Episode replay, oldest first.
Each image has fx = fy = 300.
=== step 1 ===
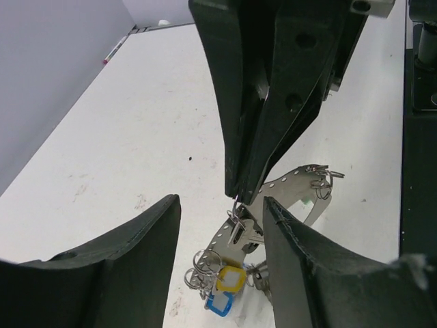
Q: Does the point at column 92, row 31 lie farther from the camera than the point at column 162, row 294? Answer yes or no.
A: Yes.
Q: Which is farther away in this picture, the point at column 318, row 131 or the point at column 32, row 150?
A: point at column 32, row 150
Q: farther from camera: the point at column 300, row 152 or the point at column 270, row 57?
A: point at column 300, row 152
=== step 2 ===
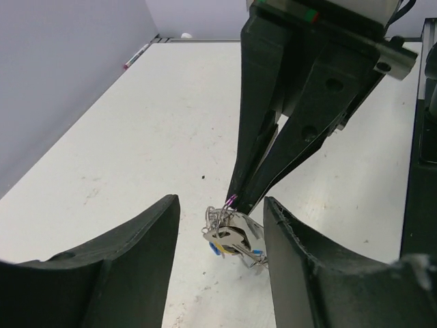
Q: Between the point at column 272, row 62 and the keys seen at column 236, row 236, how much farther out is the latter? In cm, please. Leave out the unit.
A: 5.9
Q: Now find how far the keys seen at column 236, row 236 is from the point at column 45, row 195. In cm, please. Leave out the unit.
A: 52.1
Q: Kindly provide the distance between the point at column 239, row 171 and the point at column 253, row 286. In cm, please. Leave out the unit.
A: 23.5
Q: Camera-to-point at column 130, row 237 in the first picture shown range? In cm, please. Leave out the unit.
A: 8.9
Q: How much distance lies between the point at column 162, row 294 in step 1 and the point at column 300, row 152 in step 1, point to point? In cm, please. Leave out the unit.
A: 33.8
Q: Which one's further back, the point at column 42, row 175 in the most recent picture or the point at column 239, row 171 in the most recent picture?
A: point at column 42, row 175 in the most recent picture
